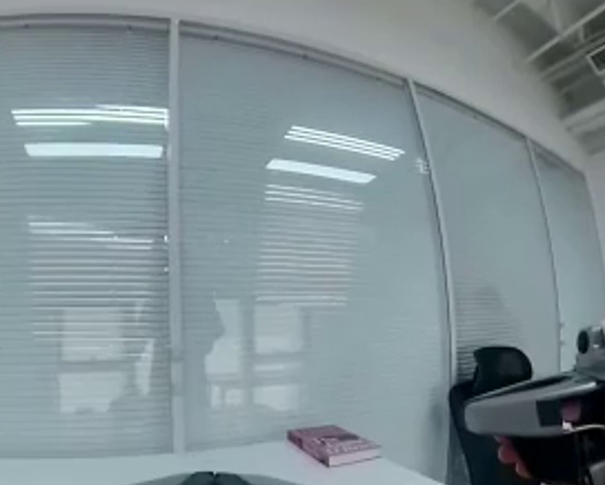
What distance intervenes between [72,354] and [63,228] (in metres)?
0.360

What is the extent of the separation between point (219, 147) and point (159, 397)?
80.3cm

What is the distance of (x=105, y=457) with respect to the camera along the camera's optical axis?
662mm

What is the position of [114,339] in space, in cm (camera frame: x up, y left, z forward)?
(-25.0, 49.6, 77.4)

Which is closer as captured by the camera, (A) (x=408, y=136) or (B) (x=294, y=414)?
(B) (x=294, y=414)

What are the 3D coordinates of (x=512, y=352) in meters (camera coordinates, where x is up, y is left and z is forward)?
(-0.419, -0.905, 1.331)

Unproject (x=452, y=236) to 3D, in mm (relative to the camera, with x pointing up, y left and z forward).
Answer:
(37, -653, 1491)

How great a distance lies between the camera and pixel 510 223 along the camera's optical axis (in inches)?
70.06

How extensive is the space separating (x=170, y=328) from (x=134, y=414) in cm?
26.4

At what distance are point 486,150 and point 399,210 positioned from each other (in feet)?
2.831

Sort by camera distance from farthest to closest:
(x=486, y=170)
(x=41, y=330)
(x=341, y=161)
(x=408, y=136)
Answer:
(x=486, y=170) > (x=408, y=136) > (x=341, y=161) > (x=41, y=330)

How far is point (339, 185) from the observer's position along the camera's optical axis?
4.169 feet

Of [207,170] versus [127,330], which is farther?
[207,170]

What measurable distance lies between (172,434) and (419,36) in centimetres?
223.7

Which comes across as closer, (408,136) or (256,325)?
(256,325)

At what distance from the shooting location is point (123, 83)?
989 mm

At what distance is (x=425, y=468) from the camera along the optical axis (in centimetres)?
117.0

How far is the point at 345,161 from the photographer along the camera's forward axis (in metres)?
1.319

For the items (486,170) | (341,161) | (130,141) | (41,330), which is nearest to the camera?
(41,330)

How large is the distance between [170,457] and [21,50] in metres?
1.407

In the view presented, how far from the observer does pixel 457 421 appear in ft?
3.794

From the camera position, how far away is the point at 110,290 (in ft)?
2.638

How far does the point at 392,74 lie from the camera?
160.1 centimetres
